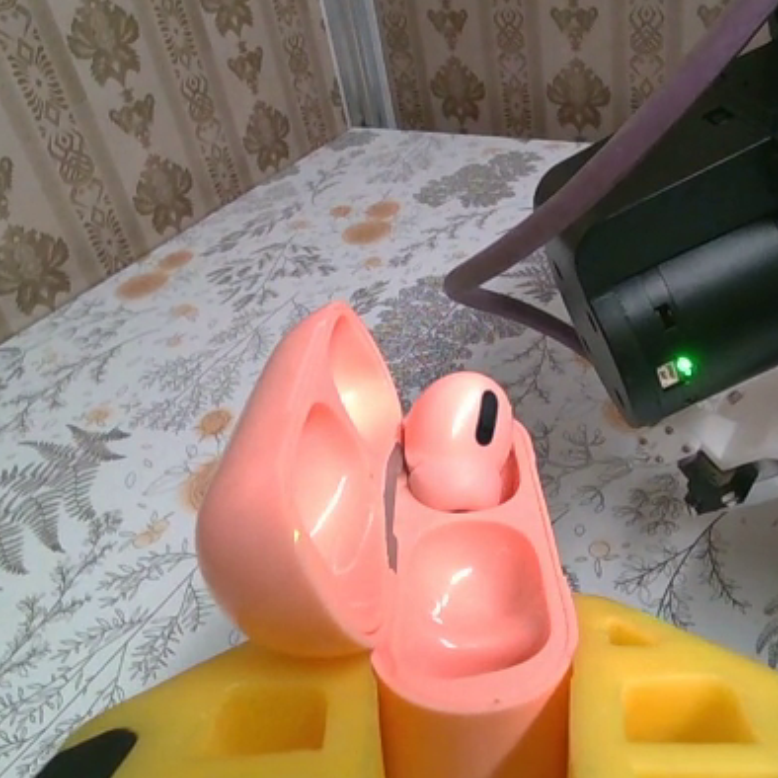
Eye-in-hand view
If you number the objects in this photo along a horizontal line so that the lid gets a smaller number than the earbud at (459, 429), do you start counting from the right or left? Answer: left
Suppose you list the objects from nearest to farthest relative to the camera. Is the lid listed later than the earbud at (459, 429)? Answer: no
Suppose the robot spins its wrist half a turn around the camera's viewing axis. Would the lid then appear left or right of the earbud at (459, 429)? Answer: right
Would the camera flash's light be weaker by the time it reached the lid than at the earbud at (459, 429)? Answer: no
